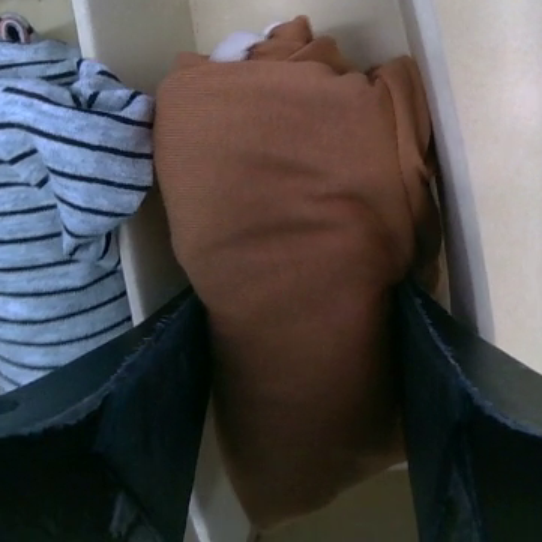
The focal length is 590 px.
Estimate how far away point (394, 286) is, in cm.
12.2
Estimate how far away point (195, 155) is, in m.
0.110
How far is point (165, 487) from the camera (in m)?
0.097
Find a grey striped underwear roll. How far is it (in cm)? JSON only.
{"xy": [24, 146], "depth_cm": 12.1}
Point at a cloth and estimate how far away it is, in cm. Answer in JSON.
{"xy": [295, 161], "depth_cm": 11.1}
